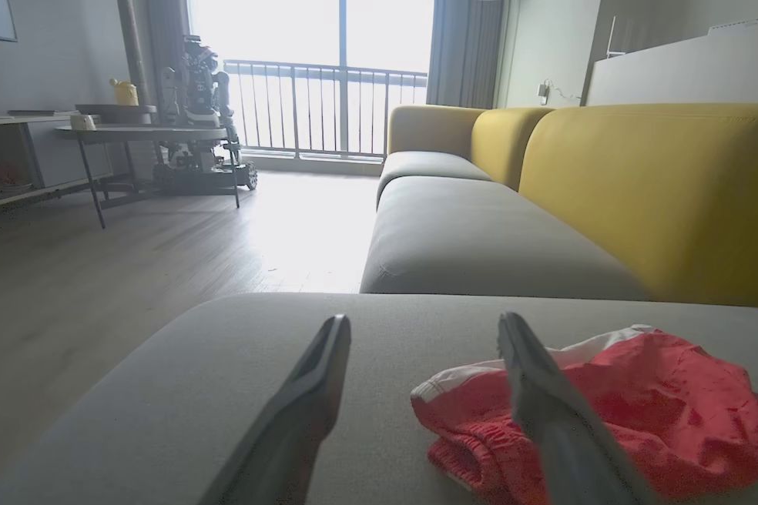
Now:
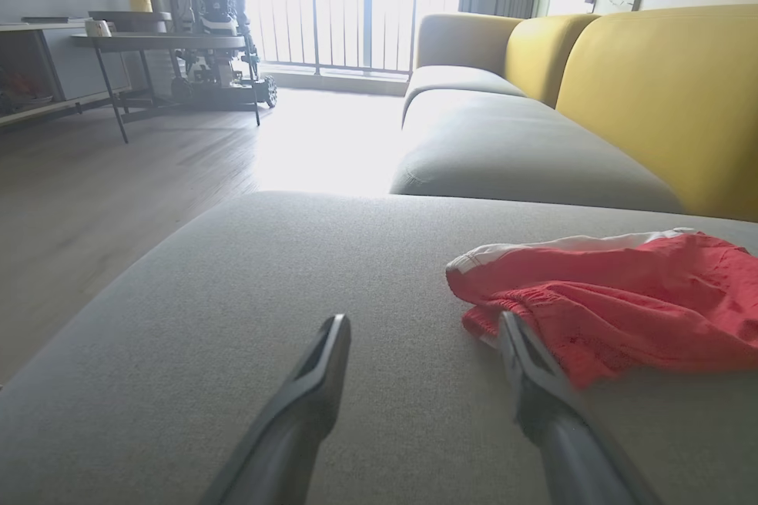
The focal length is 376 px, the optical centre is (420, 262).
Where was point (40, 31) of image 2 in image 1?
[24, 124]
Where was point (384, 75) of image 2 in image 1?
[360, 157]
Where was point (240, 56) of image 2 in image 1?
[222, 144]
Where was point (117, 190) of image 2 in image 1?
[88, 279]
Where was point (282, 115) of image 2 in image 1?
[261, 198]
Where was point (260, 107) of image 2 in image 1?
[240, 190]
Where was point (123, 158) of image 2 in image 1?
[97, 245]
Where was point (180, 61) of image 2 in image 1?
[163, 148]
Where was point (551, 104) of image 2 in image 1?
[515, 187]
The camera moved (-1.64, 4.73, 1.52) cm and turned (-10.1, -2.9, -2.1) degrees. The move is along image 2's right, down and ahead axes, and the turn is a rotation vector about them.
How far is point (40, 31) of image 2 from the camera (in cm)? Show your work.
Match in image 1: (24, 124)
Lens distortion: too large to triangulate
Depth by eye ≈ 152.2 cm
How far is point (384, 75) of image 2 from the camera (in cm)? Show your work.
Match in image 1: (360, 157)
Lens distortion: small
Without the rotation = (360, 157) rotated by (10.1, 2.9, 2.1) degrees = (381, 80)
Shift in y = 80 − 75 = 5 px, too small to triangulate
Depth by eye ≈ 317.6 cm
